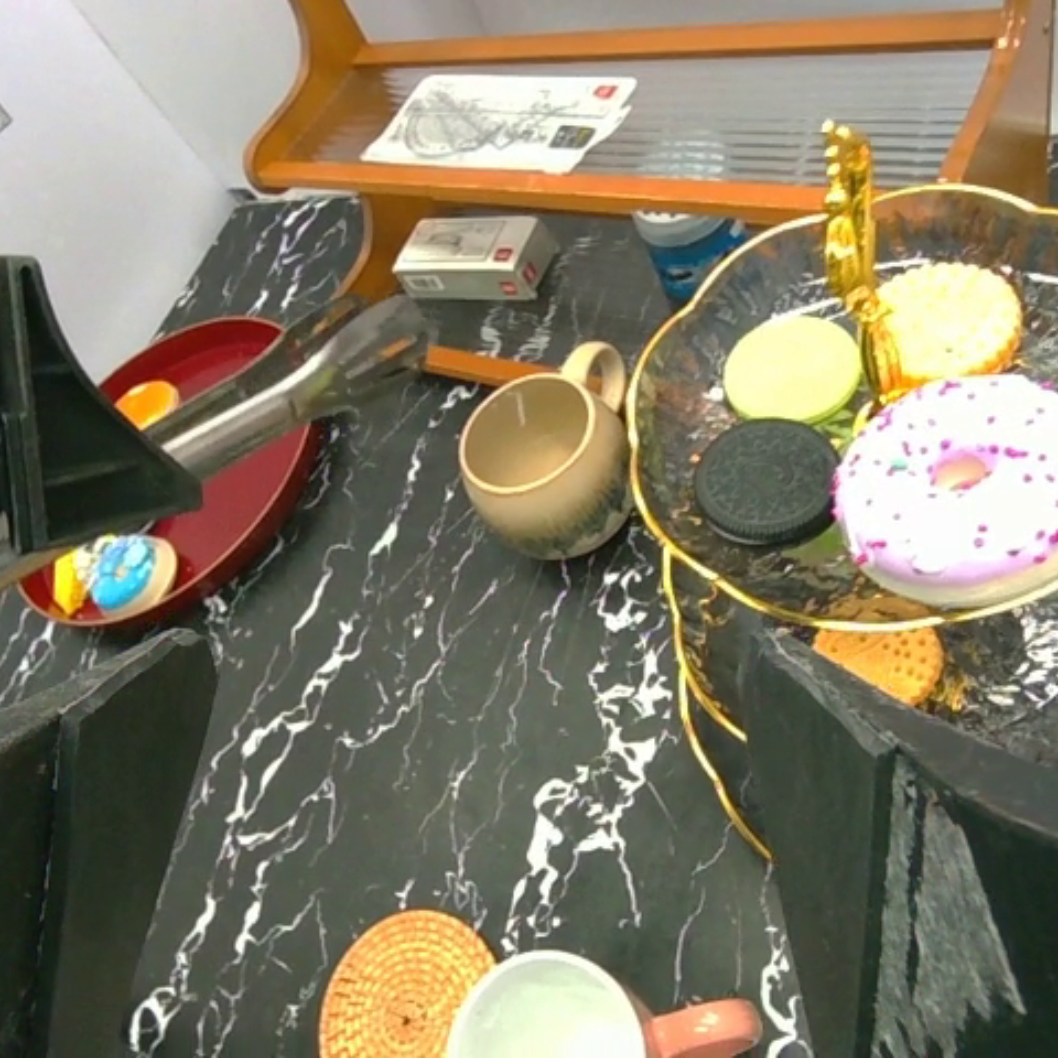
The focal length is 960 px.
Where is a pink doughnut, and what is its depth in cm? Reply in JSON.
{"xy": [975, 474], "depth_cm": 24.5}
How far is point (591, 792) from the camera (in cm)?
51.3
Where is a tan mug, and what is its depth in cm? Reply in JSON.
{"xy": [541, 439], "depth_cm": 57.8}
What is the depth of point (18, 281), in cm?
30.8
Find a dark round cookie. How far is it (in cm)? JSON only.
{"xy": [768, 461], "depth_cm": 29.4}
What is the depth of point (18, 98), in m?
0.84
